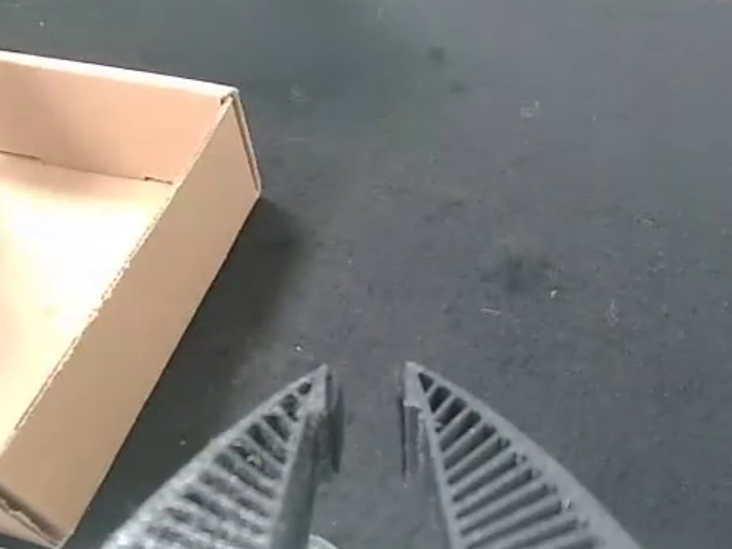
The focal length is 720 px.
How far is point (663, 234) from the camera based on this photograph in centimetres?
26.7

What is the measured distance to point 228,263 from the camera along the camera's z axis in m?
0.278

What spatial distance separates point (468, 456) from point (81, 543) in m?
0.152

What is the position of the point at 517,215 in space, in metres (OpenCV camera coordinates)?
(0.060, -0.023, 0.280)

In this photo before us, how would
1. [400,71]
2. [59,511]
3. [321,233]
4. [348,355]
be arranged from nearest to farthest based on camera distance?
[59,511]
[348,355]
[321,233]
[400,71]

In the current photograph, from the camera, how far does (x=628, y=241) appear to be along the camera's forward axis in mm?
267

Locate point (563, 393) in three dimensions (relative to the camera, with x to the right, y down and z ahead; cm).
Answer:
(6.4, 3.8, 22.7)

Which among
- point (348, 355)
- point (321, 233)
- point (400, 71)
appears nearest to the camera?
point (348, 355)

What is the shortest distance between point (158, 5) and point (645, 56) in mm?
258

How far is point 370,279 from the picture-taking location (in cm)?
26.6

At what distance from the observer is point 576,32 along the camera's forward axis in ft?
1.175

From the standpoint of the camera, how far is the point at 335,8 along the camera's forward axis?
0.390 meters

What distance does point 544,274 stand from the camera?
0.260 metres

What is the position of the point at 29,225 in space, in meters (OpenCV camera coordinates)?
(-0.135, -0.019, 0.298)

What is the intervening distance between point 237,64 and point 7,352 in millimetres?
179

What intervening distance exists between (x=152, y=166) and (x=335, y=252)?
0.285ft

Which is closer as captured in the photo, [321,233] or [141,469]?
[141,469]

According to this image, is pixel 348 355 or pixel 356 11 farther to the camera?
pixel 356 11

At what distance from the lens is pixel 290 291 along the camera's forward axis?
0.266 m

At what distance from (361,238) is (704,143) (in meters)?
0.151

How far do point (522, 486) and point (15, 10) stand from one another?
419 mm

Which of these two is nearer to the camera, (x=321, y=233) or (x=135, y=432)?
(x=135, y=432)

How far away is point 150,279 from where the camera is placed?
229 mm
